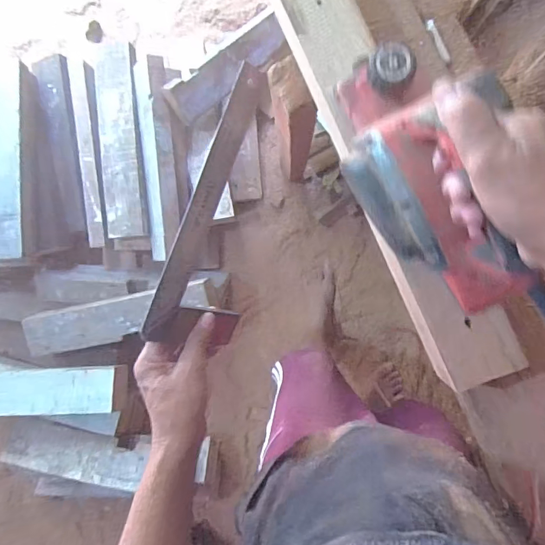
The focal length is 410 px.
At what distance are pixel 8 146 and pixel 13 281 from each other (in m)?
0.42

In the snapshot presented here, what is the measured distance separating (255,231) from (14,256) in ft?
2.10

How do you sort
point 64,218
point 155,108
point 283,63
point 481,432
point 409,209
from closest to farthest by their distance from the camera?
1. point 409,209
2. point 481,432
3. point 283,63
4. point 155,108
5. point 64,218

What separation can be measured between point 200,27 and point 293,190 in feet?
1.98

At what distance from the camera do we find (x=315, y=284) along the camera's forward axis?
123.8 centimetres

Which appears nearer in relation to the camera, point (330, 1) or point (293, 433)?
point (330, 1)

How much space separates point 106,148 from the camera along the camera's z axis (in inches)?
44.15

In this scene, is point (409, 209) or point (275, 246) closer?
point (409, 209)

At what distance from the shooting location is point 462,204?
29.8 cm

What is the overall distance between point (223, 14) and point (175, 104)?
1.379ft

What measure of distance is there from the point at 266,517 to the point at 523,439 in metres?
0.31

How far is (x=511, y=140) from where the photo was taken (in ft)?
0.80

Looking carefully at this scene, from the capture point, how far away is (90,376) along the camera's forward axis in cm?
111.0

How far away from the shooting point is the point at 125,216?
1.16m

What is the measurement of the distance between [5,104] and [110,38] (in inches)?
17.60

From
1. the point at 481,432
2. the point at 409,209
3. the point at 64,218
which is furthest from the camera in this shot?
the point at 64,218

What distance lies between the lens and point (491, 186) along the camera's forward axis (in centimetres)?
24.8

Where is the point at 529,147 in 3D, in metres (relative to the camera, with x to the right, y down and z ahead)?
(0.158, -0.077, 0.240)

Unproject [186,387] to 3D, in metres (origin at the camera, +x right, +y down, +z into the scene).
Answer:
(-0.085, 0.115, 0.428)

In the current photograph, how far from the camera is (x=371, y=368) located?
1.22 meters

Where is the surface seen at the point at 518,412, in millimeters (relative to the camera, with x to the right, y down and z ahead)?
(289, 163, 481)

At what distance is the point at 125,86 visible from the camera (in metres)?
1.11

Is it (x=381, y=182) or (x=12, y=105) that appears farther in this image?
(x=12, y=105)
